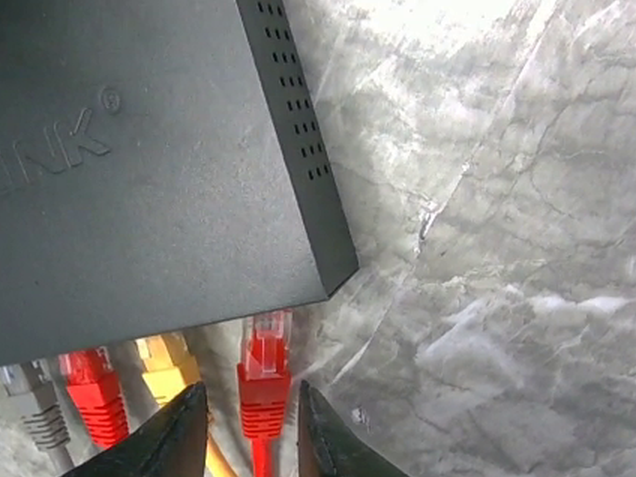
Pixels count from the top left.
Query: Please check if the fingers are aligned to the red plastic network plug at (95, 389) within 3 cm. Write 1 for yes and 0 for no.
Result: 0
